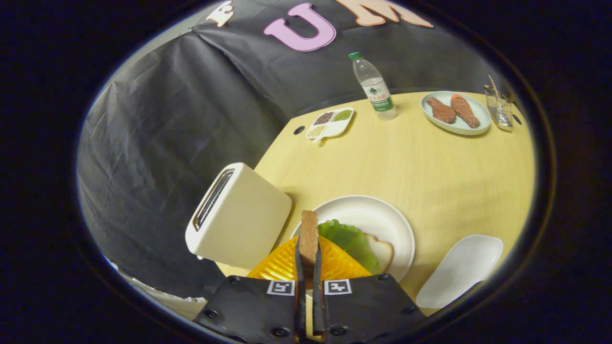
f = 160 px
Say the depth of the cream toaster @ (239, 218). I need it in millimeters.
237 millimeters.

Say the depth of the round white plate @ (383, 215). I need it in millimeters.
221 millimeters.

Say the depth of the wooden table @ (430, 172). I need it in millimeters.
222 millimeters.

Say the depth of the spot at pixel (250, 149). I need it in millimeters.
840 millimeters.

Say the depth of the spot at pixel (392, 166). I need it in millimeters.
279 millimeters.

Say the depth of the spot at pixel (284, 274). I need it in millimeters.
79 millimeters.

